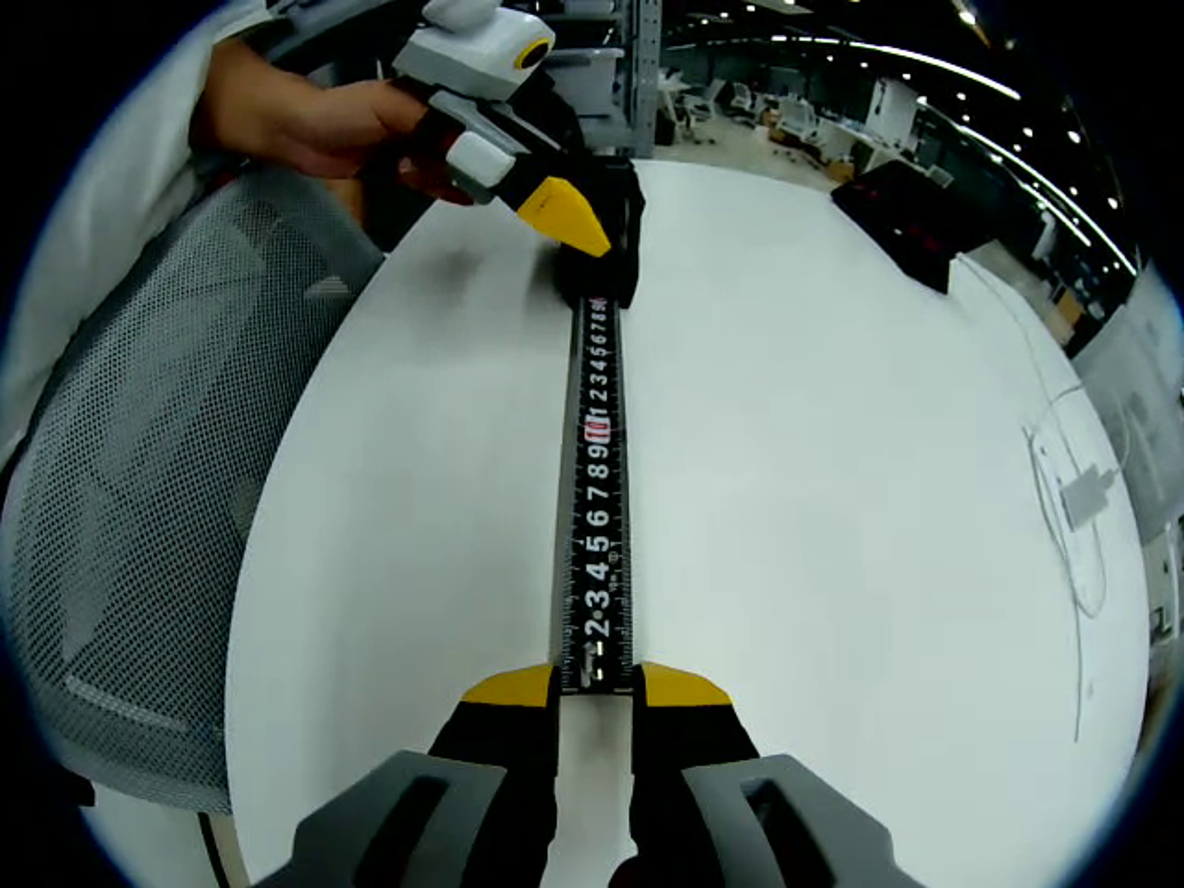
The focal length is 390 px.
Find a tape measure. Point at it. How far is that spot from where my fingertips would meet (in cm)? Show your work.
Where the fingertips would meet: at (609, 648), depth ≈ 12.5 cm
Tape measure: at (598, 587), depth ≈ 12.8 cm
Forward = object depth - fingertip depth = 12.8 - 12.5 = 0.3 cm
Right of the fingertips ≈ -0.4 cm
Down from the fingertips ≈ -2.2 cm
Total distance = √(forward² + right² + down²) = √(0.3² + (-0.4)² + (-2.2)²) = 2.3 cm
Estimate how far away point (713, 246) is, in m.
0.281
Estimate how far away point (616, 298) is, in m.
0.223
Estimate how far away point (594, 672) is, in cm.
10.7
